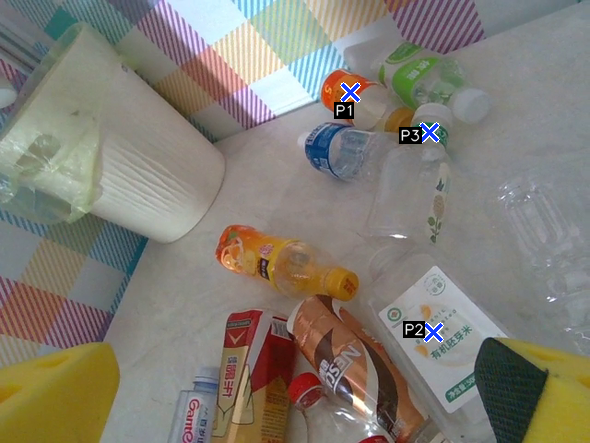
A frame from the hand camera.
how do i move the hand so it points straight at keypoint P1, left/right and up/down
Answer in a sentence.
Before approaching keypoint P1, the arm must first move 0.071 meters right and 0.019 meters up.
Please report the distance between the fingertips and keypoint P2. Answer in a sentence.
From the fingertips, the distance to keypoint P2 comes to 0.198 meters.
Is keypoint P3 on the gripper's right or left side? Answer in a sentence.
To bring the tool in line with keypoint P3, nudge it right.
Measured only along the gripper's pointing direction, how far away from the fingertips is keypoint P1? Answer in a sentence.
The fingertips would come level with keypoint P1 after a forward move of 0.407 meters.
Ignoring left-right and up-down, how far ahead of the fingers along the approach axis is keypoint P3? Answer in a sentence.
Keypoint P3 lies ahead of the gripper tips, along the gripper axis, by 0.296 meters.
